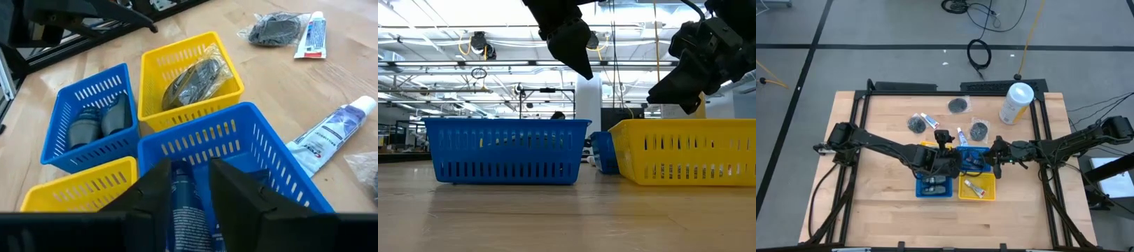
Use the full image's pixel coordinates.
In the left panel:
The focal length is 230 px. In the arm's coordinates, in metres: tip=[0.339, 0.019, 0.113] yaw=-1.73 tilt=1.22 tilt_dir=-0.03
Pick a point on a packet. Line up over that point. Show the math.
Packet: pixel (197, 77)
Going straight down, the gripper lands at: (227, 250)
Gap right in the image ≈ 0.008 m (as if seen from straight overhead; perspective puts the point's pixel left of the landing spot)
Gap up in the image ≈ 0.183 m
Image right, in the arm's axes = (cos(yaw), sin(yaw)) = (cos(-1.73), sin(-1.73)) = (-0.159, -0.987)
Image up, in the arm's axes = (-sin(yaw), cos(yaw)) = (0.987, -0.159)
Move = gap right * image right + gap up * image up = 0.008 * (-0.159, -0.987) + 0.183 * (0.987, -0.159) = (0.179, -0.037) m
Target = tip + move = (0.339, 0.019) + (0.179, -0.037) = (0.518, -0.018) m
Distance to move = sqrt(0.179^2 + (-0.037)^2) = 0.183 m
Lined up to begin with (within 0.02 m)? 0.183 >= 0.02, so no
